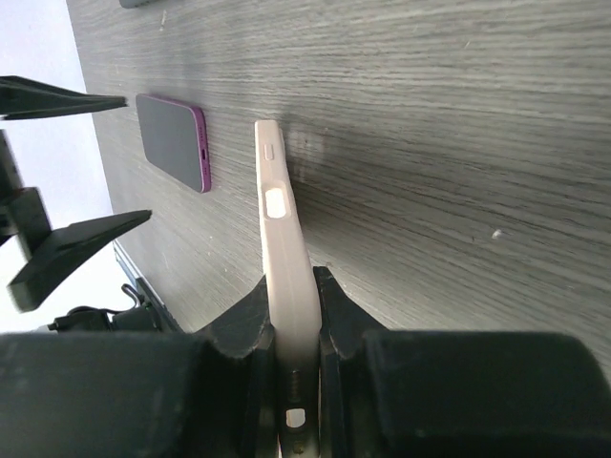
Compute the depth of the spot at (182, 121) in camera coordinates. I need it in centimetres.
30.4 centimetres
Compute the depth of the spot at (424, 137) in camera coordinates. I need it in centimetres.
13.9 centimetres
Compute the depth of the spot at (363, 82) in camera coordinates. I need it in centimetres.
15.5 centimetres
